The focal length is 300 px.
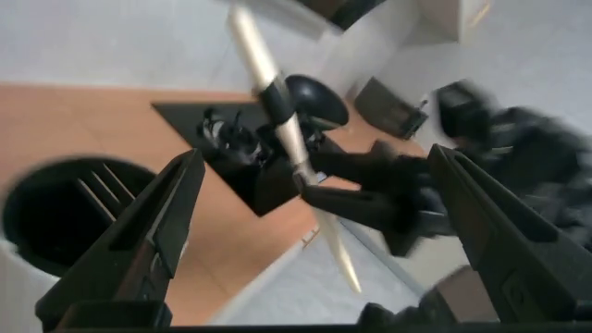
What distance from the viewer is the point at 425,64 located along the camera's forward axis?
5.665 ft

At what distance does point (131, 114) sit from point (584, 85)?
1923 millimetres

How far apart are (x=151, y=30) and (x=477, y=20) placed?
5.317 feet

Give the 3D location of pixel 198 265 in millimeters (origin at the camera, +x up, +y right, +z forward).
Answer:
(-157, -157, 498)

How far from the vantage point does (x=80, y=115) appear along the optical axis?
24.31 inches

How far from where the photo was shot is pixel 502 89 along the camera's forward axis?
1.57 metres

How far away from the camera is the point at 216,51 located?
941mm

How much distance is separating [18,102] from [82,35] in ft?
0.63

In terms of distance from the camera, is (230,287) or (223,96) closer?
(230,287)

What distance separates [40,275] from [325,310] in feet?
5.48

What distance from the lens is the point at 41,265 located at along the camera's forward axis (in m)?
0.19

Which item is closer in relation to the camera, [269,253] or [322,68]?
[269,253]

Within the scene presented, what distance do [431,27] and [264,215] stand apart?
157.1 cm

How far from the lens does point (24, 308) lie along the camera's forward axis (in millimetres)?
198

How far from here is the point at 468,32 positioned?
157.3 cm

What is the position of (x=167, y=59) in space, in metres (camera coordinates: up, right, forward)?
(0.313, -0.355, 0.849)

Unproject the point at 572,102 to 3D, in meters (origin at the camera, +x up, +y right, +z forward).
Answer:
(0.331, 1.359, 1.441)

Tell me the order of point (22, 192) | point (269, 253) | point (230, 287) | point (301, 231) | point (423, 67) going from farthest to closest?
1. point (423, 67)
2. point (301, 231)
3. point (269, 253)
4. point (230, 287)
5. point (22, 192)

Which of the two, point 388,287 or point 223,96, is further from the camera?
point 388,287

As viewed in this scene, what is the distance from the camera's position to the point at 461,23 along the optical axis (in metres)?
1.32

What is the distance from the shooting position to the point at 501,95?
5.153ft

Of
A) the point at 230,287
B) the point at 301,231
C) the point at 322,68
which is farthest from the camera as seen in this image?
the point at 322,68

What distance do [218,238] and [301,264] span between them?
4.257ft
